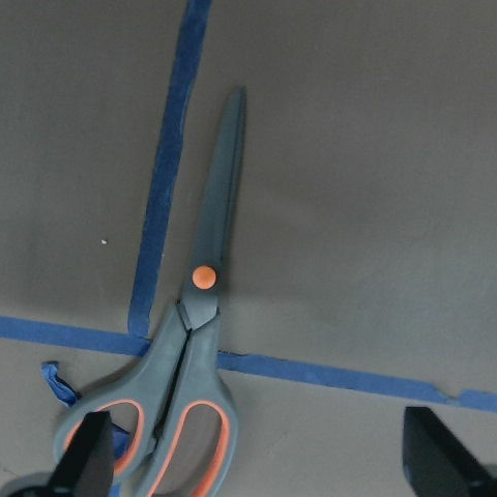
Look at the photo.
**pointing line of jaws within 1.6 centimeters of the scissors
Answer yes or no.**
no

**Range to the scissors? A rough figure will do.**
~21 centimeters

